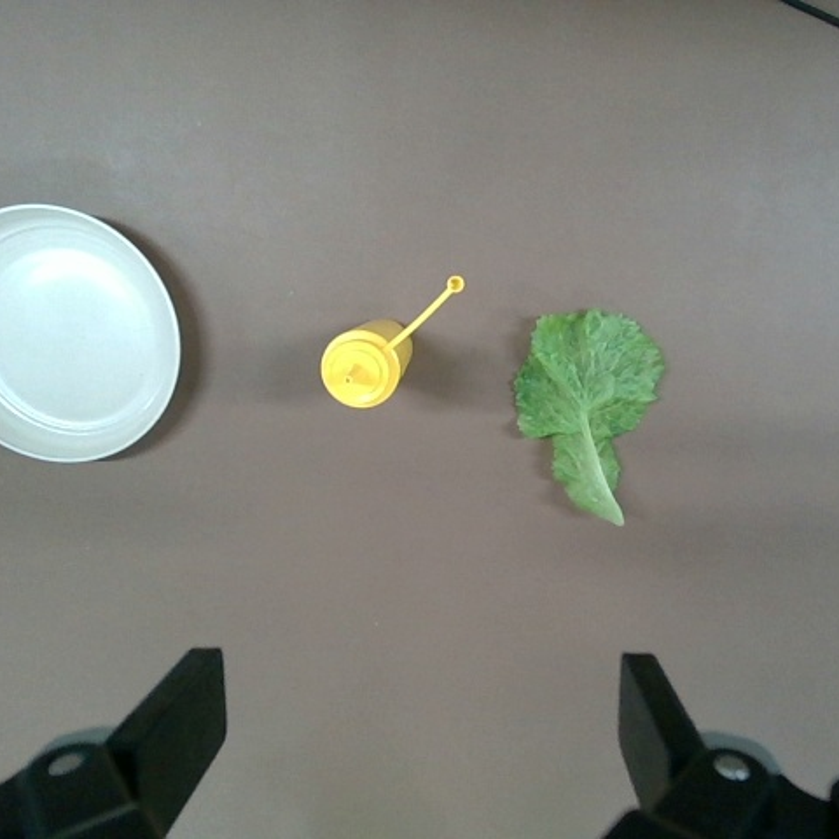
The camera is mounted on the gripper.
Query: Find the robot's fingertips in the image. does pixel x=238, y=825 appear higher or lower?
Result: lower
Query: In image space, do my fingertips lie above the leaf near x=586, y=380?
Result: no
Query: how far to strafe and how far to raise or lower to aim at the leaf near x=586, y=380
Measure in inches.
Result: right: 4.1, then up: 2.0
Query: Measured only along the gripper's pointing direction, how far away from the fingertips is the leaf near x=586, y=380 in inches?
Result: 14.8
